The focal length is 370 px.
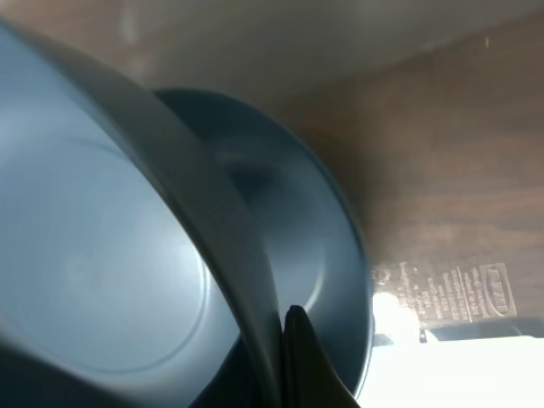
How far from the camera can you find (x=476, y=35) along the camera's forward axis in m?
0.164

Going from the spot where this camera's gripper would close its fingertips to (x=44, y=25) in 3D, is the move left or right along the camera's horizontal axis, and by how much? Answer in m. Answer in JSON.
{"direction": "left", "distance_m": 0.175}

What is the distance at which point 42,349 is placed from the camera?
0.467 feet

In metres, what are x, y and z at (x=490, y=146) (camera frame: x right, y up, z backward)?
(0.099, 0.026, -0.165)

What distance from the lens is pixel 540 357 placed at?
0.163 metres

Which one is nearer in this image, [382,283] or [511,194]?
[511,194]

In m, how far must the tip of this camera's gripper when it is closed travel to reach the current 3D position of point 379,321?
0.118

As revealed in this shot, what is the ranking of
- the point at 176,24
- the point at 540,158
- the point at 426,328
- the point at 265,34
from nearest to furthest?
the point at 540,158, the point at 426,328, the point at 265,34, the point at 176,24

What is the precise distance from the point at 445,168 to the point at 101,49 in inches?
9.40

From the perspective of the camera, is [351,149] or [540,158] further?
[351,149]

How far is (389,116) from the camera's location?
18.2 cm

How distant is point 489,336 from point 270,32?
193mm

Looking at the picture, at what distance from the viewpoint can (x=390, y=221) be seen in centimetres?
18.6

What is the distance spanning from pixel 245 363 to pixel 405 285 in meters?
0.144

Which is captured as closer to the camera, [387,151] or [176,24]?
[387,151]

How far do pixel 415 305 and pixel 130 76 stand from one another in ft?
0.745

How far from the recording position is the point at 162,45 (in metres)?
0.236

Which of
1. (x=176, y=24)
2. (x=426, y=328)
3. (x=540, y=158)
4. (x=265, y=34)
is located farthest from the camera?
(x=176, y=24)

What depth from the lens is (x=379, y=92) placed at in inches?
7.22

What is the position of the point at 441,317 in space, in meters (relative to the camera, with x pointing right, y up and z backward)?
(0.084, -0.057, -0.181)

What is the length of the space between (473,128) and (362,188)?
0.190ft

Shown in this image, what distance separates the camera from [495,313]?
0.171 m

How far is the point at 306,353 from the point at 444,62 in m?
0.157

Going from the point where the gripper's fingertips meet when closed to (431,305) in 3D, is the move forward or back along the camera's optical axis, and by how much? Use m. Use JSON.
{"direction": "forward", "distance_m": 0.088}

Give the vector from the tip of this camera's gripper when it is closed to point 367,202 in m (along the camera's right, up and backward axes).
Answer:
(0.049, 0.035, -0.096)

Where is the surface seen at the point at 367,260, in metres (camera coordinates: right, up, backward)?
(0.050, -0.029, -0.191)

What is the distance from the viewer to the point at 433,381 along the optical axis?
185 millimetres
